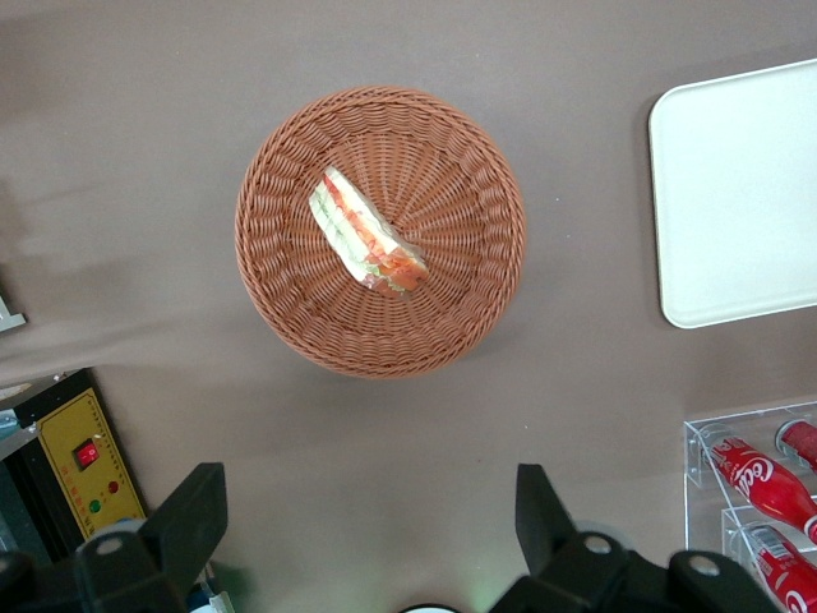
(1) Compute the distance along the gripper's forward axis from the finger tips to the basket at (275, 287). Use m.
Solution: 0.377 m
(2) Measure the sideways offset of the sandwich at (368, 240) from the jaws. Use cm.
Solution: left 2.5 cm
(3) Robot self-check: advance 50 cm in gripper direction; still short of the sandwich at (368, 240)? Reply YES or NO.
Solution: NO
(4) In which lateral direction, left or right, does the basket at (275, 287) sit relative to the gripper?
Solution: left
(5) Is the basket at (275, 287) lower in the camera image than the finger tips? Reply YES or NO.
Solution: NO
